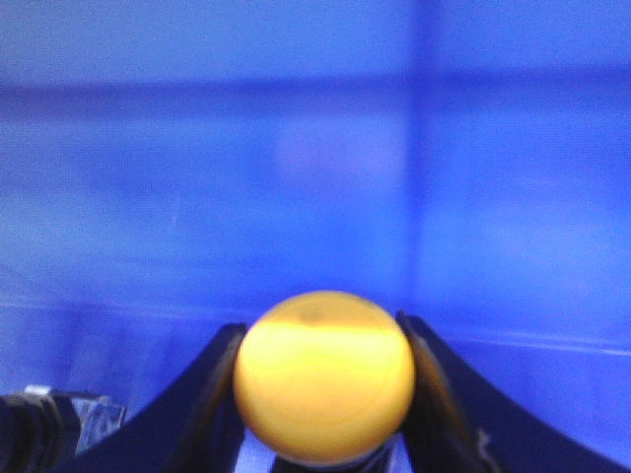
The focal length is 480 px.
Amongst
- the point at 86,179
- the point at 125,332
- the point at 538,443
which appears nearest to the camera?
the point at 538,443

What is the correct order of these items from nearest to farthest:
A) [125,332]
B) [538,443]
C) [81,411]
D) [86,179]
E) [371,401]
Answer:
[538,443] → [371,401] → [86,179] → [81,411] → [125,332]

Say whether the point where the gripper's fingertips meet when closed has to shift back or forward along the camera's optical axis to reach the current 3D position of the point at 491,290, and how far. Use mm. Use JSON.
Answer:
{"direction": "forward", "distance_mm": 32}

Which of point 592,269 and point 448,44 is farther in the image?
point 592,269

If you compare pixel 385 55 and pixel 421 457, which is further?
pixel 421 457

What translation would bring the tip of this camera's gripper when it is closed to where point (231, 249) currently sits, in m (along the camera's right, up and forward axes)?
(-0.027, 0.025, 0.027)

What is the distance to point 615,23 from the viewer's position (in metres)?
0.065

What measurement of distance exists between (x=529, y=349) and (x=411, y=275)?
0.060m

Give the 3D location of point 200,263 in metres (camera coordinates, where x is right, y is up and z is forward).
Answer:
(-0.036, -0.012, 0.156)

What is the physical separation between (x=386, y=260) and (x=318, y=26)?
0.266ft

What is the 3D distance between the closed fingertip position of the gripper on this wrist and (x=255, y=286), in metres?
0.059

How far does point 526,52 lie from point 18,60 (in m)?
0.082

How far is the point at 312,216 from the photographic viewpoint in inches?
4.70

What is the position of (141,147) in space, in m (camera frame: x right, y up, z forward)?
(-0.036, 0.016, 0.101)

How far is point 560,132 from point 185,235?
0.097 meters

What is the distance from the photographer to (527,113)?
0.081 meters

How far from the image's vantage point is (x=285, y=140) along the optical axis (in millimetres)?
94

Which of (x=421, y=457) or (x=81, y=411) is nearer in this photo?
(x=421, y=457)

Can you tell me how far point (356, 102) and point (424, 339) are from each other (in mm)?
50

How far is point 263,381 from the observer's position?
0.092 metres

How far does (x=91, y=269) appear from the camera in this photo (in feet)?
0.567

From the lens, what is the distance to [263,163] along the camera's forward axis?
101mm

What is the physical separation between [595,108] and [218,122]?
64 mm

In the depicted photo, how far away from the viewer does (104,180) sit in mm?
116

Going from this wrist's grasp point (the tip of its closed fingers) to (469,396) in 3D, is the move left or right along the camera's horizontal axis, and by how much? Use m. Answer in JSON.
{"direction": "right", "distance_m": 0.023}

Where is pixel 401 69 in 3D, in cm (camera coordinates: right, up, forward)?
(1.4, 2.4, 7.5)

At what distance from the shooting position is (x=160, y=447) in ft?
0.223
